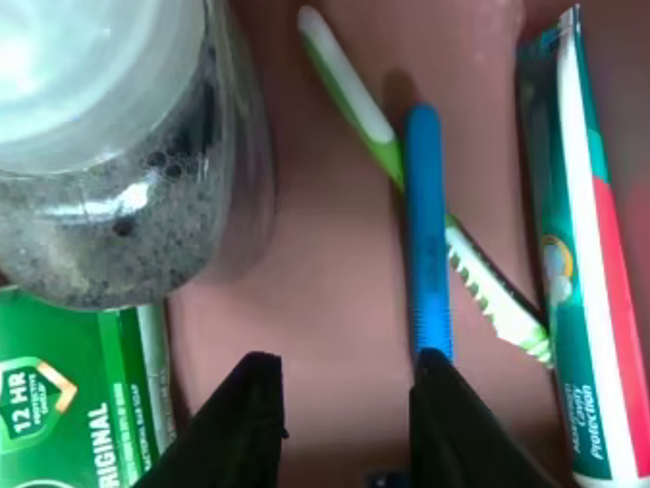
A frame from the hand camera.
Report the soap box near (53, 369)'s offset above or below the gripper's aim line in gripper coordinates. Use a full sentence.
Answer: In gripper coordinates, the vertical correction needed to align with the soap box near (53, 369) is 42 mm down.
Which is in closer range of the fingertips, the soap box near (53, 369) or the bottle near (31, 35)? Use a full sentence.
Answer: Considering the soap box near (53, 369) and the bottle near (31, 35), the one nearest the gripper tips turns out to be the bottle.
